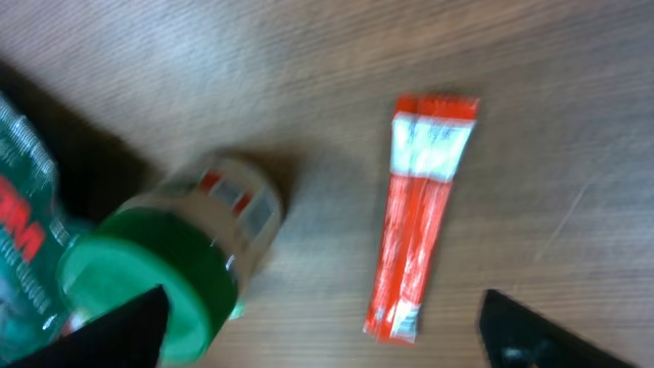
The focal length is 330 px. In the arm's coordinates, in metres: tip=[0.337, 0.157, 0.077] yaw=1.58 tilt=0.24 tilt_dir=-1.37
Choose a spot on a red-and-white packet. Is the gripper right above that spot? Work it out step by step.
Red-and-white packet: pixel (432, 119)
Spot straight below the gripper: (364, 174)
Gap right in the image ≈ 0.028 m
Gap up in the image ≈ 0.035 m
Image right, in the arm's axes = (cos(yaw), sin(yaw)) = (cos(1.58), sin(1.58)) = (-0.009, 1.000)
Image up, in the arm's axes = (-sin(yaw), cos(yaw)) = (-1.000, -0.009)
Move = gap right * image right + gap up * image up = 0.028 * (-0.009, 1.000) + 0.035 * (-1.000, -0.009) = (-0.035, 0.028) m
Goal = tip + move = (0.337, 0.157) + (-0.035, 0.028) = (0.302, 0.185) m
Length of the move = sqrt((-0.035)^2 + 0.028^2) = 0.045 m
Lined up (within 0.02 m)? 0.045 >= 0.02, so no
